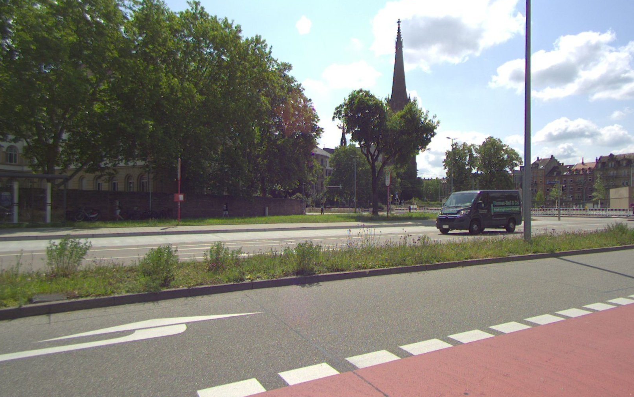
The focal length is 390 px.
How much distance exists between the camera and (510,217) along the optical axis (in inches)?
815

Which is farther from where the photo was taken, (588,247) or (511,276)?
(588,247)

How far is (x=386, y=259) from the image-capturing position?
831 cm

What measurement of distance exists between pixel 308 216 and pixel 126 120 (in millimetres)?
13654

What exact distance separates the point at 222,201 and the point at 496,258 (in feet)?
114

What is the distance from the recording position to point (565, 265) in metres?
8.94

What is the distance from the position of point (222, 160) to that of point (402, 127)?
920 inches

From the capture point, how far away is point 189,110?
109ft

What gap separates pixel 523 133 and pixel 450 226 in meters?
8.99

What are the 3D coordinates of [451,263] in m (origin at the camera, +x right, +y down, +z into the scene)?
(3.03, 1.40, 8.82)

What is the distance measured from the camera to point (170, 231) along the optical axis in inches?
723

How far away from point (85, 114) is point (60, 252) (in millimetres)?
23813

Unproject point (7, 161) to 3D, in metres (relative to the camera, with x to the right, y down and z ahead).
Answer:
(-45.44, -5.26, 56.33)

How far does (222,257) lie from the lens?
7.38 m

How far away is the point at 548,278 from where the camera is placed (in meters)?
7.49

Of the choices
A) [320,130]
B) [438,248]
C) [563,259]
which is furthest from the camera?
[320,130]

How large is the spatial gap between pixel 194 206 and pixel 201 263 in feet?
105

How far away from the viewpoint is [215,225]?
19.9 meters

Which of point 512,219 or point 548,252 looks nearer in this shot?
point 548,252

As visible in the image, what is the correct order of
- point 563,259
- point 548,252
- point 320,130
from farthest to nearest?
point 320,130 → point 548,252 → point 563,259

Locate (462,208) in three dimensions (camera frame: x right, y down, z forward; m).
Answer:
(7.23, 0.46, 19.43)

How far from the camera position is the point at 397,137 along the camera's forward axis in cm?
3269

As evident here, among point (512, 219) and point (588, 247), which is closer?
point (588, 247)
